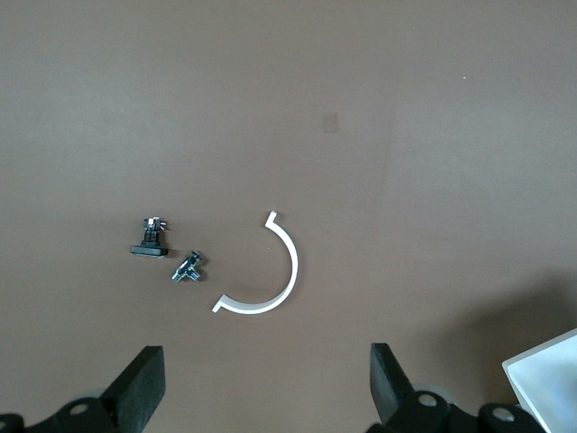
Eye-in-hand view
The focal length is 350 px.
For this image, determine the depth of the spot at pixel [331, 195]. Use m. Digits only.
0.563
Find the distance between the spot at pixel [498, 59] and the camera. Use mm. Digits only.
522
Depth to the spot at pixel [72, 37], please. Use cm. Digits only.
55.3
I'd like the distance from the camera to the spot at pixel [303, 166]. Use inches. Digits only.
22.0
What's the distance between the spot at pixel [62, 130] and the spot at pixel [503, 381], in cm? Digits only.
84.9
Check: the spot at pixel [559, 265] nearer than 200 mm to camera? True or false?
False.
